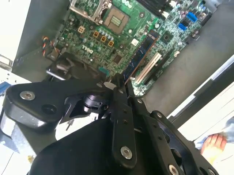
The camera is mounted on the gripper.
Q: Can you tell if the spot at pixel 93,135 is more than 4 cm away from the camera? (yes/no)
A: yes
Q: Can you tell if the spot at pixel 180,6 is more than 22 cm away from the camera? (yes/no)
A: yes
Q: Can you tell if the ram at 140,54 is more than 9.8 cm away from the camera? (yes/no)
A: yes
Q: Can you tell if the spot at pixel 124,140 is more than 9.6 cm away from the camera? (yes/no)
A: no
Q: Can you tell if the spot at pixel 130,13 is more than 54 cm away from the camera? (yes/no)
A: no
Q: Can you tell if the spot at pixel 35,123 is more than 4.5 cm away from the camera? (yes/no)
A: yes
